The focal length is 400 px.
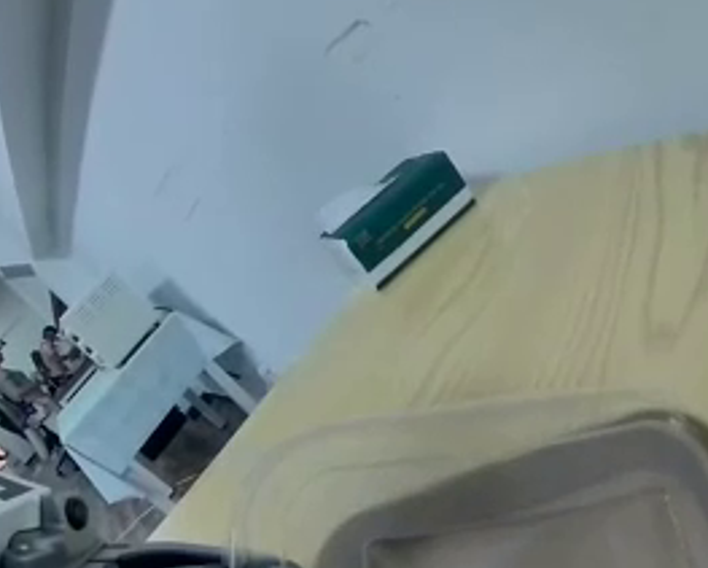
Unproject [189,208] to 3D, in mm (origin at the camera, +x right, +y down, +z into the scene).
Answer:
(-397, -200, 968)

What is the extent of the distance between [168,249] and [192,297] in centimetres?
24.6

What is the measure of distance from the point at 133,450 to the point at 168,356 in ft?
1.138

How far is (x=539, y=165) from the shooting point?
18.92 inches

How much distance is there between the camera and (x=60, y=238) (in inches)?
71.56

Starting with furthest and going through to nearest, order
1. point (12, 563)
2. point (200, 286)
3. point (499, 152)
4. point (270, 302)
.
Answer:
point (200, 286), point (270, 302), point (499, 152), point (12, 563)

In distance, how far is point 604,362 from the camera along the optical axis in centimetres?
23.5

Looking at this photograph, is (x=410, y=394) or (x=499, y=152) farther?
(x=499, y=152)

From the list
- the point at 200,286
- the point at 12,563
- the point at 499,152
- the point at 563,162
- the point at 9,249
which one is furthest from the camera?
the point at 9,249

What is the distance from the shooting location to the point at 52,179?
128.9 centimetres

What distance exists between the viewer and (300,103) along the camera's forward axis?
0.600 meters

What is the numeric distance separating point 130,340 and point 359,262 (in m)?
1.091

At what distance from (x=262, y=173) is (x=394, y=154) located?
27.7 centimetres

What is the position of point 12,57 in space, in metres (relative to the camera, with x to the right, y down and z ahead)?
(-0.662, -0.524, 0.635)

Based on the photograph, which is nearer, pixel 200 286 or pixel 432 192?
pixel 432 192

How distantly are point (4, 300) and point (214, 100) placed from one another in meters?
4.196

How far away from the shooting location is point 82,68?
2.456ft

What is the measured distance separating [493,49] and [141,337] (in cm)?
126.6

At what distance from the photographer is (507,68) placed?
1.419ft

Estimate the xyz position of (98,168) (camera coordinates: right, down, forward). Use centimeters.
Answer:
(-72.3, -37.5, 105.0)

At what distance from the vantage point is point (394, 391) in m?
0.324

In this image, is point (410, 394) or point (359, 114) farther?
point (359, 114)

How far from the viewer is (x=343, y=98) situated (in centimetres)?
56.1
